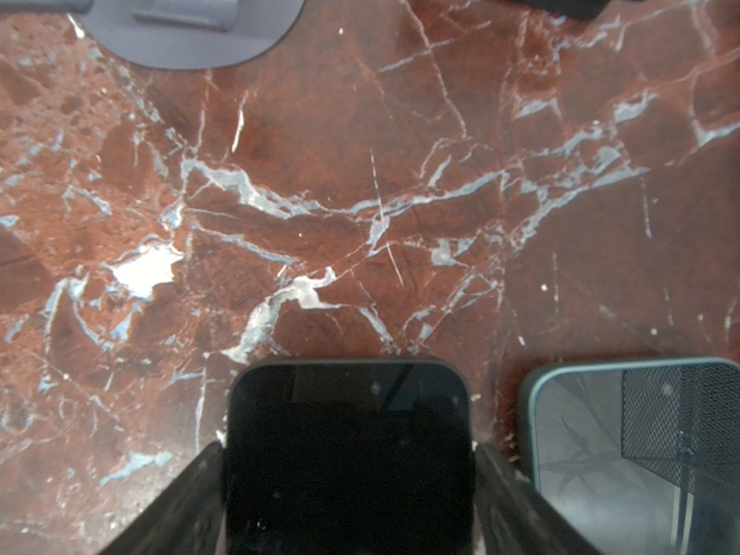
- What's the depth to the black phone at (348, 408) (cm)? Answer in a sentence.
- Its depth is about 9.2 centimeters.
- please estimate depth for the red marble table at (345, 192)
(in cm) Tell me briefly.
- Close to 10.5 centimeters.
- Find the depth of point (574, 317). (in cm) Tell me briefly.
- Estimated at 11.2 centimeters.
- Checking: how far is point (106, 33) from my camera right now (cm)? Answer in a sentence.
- It's roughly 9.8 centimeters from the lens.
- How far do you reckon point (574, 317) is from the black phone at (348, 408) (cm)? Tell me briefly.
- Just about 8.1 centimeters.
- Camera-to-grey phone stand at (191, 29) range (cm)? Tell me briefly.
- Depth: 10.2 centimeters.
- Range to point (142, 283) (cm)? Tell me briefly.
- Looks like 9.5 centimeters.
